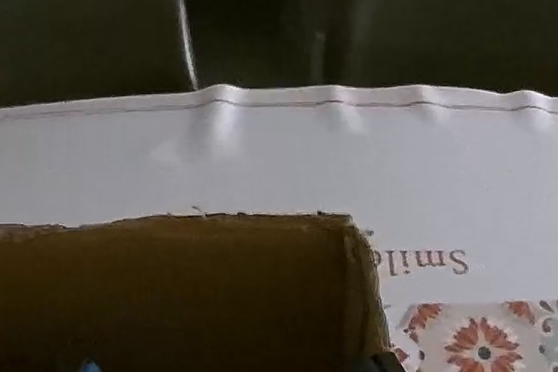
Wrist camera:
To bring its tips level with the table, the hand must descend 179 mm.
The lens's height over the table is 295 mm.
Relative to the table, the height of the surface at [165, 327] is 88 mm.
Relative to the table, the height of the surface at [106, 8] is 88 mm.
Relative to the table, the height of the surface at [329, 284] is 118 mm.
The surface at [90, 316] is 96 mm above the table.
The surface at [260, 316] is 96 mm above the table.
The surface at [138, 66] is 18 mm above the table.
